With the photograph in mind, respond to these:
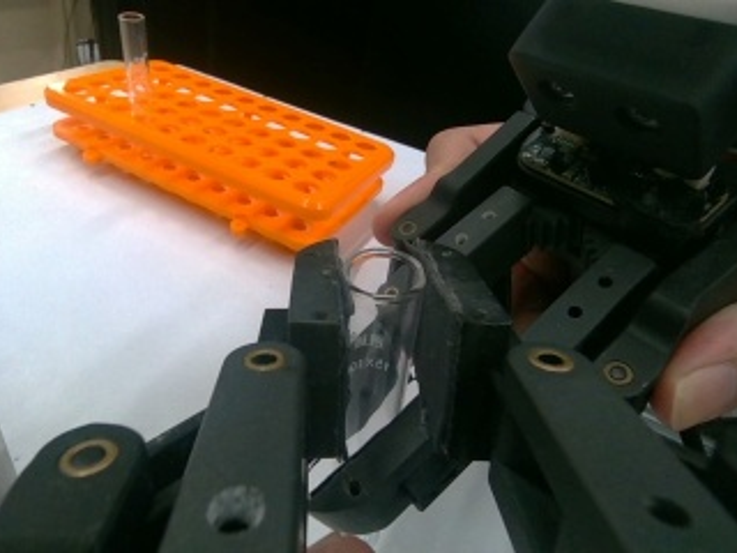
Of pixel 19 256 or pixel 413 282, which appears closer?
pixel 413 282

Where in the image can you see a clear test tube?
(381,335)

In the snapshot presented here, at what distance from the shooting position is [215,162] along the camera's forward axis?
0.31 meters

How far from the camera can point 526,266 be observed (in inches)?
6.58

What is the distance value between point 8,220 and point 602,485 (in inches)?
13.90

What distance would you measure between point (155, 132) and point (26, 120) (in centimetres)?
16.8

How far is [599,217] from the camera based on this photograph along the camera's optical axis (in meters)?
0.13

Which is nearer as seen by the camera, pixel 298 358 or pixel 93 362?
pixel 298 358

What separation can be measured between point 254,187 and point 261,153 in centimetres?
4.6

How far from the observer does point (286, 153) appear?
339mm

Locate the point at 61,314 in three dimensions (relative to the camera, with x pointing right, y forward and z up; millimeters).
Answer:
(-161, 246, -20)

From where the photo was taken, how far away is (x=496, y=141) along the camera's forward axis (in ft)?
0.49

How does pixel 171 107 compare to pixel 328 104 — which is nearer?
pixel 171 107

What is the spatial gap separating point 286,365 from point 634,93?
0.309 ft

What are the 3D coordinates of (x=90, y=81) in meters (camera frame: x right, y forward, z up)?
(-0.217, 0.368, 0.152)

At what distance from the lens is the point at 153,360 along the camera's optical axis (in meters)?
0.24

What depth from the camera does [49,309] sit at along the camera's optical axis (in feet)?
0.81

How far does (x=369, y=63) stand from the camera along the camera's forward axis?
109.5cm
